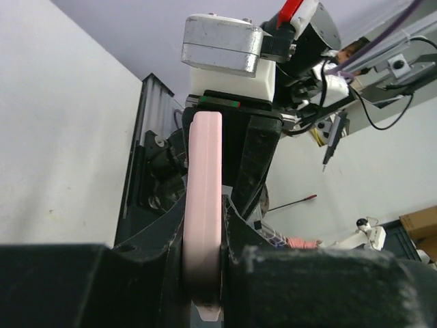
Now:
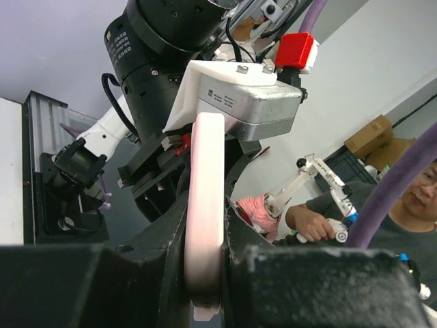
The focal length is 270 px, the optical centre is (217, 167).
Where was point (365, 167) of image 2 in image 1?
[417, 250]
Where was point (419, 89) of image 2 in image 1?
out of view
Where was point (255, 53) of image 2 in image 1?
[371, 101]
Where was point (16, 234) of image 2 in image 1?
[116, 195]
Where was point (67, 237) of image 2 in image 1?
[151, 214]
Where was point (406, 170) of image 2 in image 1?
moved
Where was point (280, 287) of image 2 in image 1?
on the gripper
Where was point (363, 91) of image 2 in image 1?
[435, 171]
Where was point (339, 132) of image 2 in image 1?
[396, 205]
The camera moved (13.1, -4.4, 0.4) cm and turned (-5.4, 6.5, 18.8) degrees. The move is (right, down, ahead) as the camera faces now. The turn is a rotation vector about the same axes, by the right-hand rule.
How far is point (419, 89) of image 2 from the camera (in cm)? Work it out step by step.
Match in image 1: out of view, so can't triangulate
Estimated depth ≈ 190.4 cm
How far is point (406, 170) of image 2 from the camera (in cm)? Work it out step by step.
Match in image 1: it moved, so can't triangulate
Estimated depth ≈ 7.8 cm
